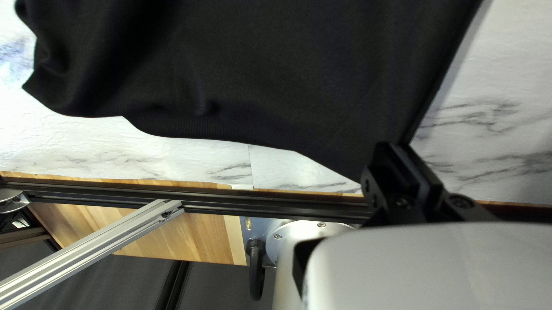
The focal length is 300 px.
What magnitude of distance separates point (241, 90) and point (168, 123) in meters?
0.074

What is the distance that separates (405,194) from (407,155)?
24 mm

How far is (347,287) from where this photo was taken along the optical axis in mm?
64

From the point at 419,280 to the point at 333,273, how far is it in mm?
18

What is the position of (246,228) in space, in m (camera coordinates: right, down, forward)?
(-0.027, 0.085, 0.356)

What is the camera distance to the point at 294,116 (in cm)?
22.7

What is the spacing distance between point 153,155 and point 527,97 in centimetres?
31.1

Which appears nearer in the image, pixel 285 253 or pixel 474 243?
pixel 474 243

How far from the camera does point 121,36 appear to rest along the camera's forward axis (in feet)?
0.662

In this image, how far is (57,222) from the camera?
41.1 centimetres

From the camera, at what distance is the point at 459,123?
23.6cm

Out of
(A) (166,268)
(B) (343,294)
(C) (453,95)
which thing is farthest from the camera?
(A) (166,268)

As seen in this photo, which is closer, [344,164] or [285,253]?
[344,164]

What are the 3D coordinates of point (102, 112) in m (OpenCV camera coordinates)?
(-0.136, -0.035, 0.247)

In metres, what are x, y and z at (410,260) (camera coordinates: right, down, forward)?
(0.032, 0.024, 0.068)

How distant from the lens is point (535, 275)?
0.210 feet

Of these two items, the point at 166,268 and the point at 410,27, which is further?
the point at 166,268

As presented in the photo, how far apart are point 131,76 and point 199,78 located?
55mm

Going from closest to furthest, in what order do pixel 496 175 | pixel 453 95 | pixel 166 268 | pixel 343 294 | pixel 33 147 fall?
pixel 343 294
pixel 453 95
pixel 496 175
pixel 33 147
pixel 166 268

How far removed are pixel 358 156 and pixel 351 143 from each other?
1.4cm

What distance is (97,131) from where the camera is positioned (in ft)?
0.930

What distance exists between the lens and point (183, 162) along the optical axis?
29.7cm

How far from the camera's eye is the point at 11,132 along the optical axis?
297mm
